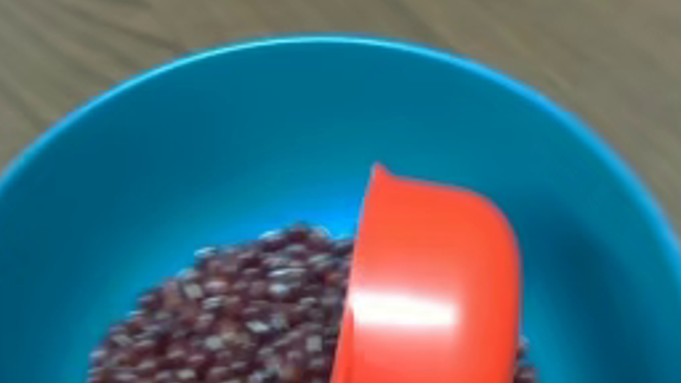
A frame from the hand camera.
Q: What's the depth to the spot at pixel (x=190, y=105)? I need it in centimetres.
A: Approximately 23.1 cm.
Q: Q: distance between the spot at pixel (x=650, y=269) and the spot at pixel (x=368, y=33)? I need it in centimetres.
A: They're about 20.6 cm apart.
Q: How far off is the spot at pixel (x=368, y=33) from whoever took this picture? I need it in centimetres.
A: Looks like 37.4 cm.
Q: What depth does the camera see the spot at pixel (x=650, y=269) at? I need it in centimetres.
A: I'd say 19.6 cm.
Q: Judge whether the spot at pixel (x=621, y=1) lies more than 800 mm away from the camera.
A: No
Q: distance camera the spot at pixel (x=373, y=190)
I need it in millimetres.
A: About 152 mm.
